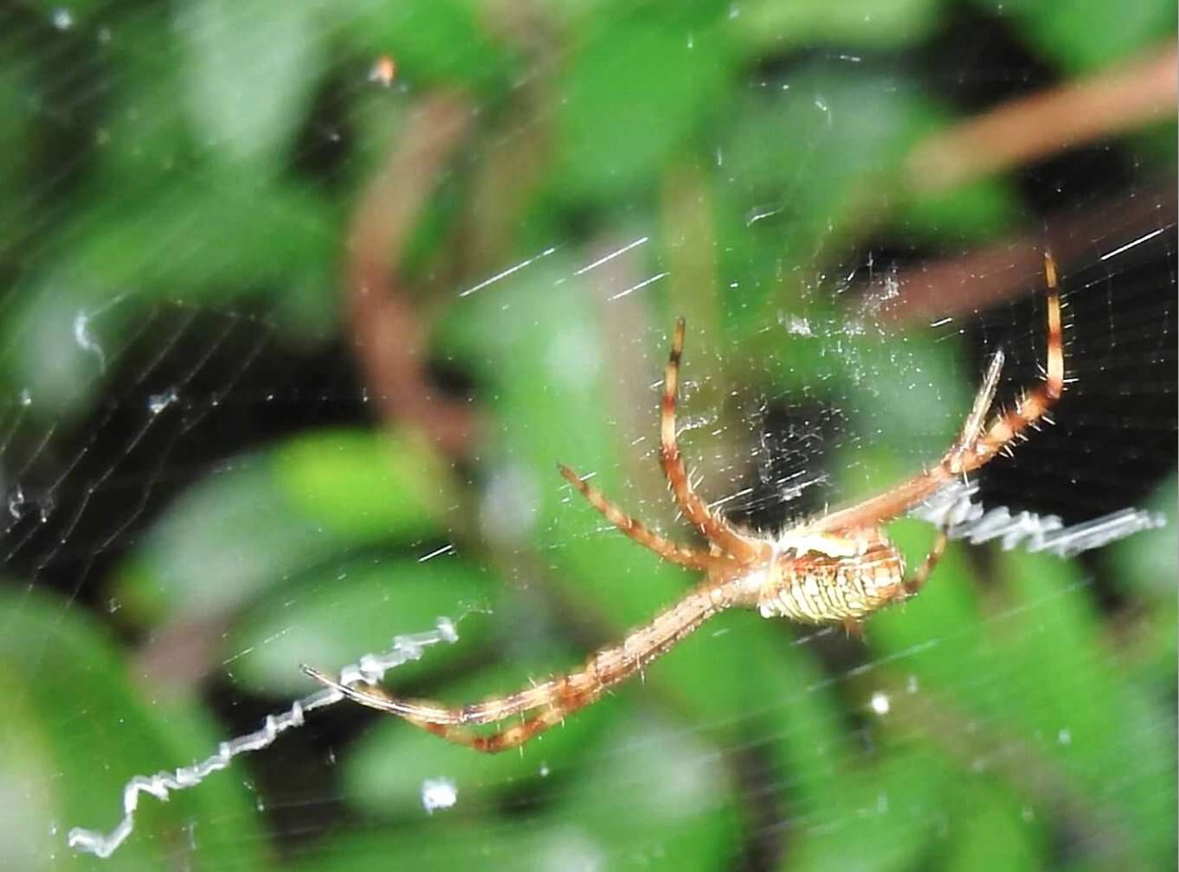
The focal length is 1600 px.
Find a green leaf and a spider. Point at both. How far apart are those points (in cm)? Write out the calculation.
Green leaf: pixel (283, 520), depth ≈ 11.8 cm
Spider: pixel (751, 565), depth ≈ 11.2 cm
Difference across the image ≈ 3.4 cm
Depth difference = 11.8 - 11.2 = 0.6 cm
Total distance = √(difference across the image² + depth difference²) = √(3.4² + 0.6²) = 3.5 cm
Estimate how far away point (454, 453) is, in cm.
11.8
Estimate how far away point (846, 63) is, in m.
0.124
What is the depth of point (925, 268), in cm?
11.9
